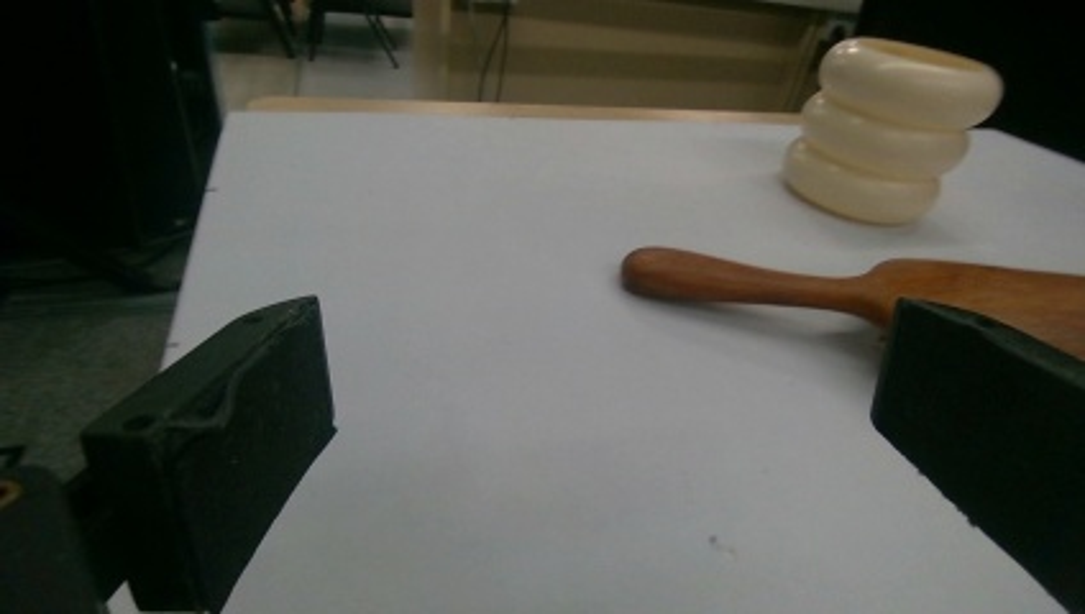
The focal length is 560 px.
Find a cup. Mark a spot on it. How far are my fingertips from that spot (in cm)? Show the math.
Where the fingertips would meet: at (592, 317), depth ≈ 11.2 cm
Cup: at (891, 131), depth ≈ 34.0 cm
Forward = object depth - fingertip depth = 34.0 - 11.2 = 22.8 cm
Right of the fingertips ≈ 20.5 cm
Down from the fingertips ≈ -11.0 cm
Distance = √(forward² + right² + down²) = √(22.8² + 20.5² + (-11.0)²) = 32.6 cm
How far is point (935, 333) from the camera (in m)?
0.08
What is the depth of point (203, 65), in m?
1.28
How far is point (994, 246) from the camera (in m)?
0.38
